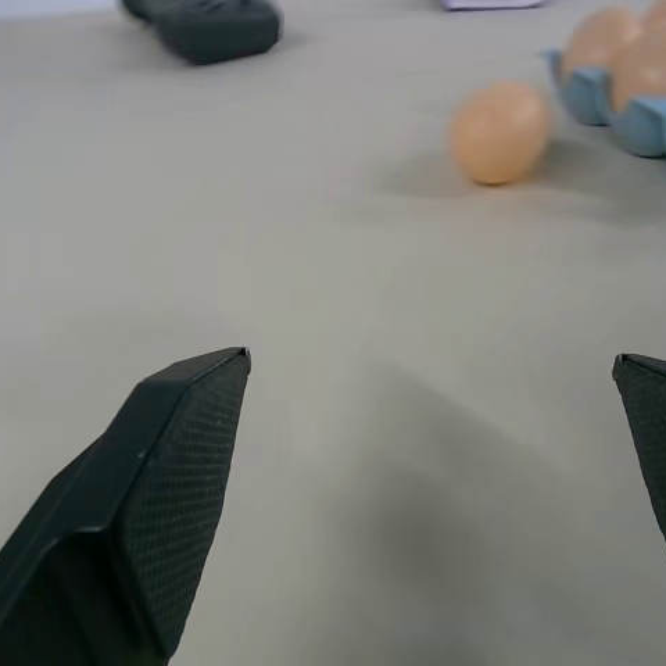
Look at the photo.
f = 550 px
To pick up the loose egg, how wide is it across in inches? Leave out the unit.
1.7
